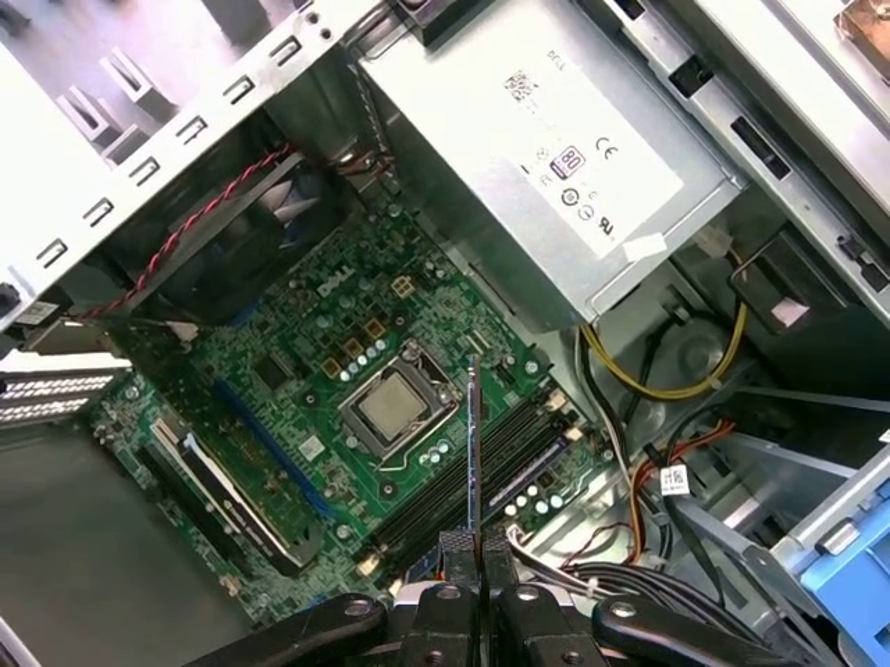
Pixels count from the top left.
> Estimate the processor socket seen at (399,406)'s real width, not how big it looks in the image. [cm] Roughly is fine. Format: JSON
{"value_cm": 7}
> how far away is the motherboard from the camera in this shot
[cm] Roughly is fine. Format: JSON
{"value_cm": 35}
